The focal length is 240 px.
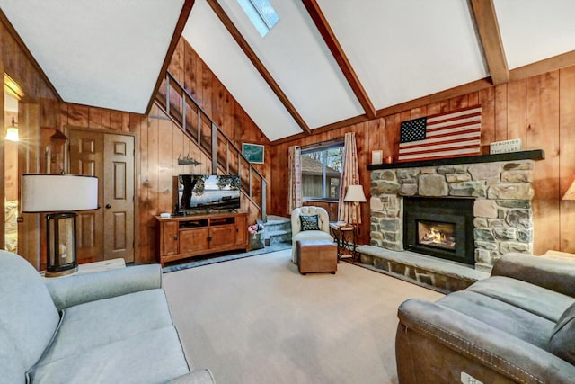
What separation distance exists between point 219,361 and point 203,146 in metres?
4.52

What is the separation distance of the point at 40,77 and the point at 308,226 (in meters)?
3.83

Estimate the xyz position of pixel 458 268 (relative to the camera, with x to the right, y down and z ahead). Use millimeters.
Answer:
(2033, 907, 2842)

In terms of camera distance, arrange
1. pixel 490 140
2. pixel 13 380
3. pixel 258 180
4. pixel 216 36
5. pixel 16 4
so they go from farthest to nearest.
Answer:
pixel 258 180 → pixel 216 36 → pixel 490 140 → pixel 16 4 → pixel 13 380

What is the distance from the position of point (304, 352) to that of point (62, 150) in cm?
397

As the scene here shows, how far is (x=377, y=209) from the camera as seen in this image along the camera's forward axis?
12.6 feet

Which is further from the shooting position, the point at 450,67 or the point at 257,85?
the point at 257,85

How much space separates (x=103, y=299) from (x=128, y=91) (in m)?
2.69

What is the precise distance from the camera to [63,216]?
76.8 inches

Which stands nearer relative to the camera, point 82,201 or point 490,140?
point 82,201

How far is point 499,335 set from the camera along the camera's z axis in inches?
38.9

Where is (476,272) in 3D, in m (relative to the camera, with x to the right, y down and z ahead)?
(2.16, 0.91, 2.73)

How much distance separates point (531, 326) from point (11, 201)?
4.75m

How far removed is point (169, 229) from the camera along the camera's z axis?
378 cm

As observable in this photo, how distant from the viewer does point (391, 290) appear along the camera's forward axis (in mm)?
2836

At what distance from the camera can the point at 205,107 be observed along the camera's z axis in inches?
215

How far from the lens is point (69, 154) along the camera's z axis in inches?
136

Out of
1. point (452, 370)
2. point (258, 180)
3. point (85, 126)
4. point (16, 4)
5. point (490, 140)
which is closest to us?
point (452, 370)

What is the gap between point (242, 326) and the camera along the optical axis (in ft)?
6.88

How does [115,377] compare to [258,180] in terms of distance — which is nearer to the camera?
[115,377]

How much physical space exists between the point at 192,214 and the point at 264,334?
2.74 m

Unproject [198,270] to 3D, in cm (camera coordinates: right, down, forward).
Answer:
(-132, 116, 354)

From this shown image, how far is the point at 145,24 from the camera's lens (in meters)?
2.07
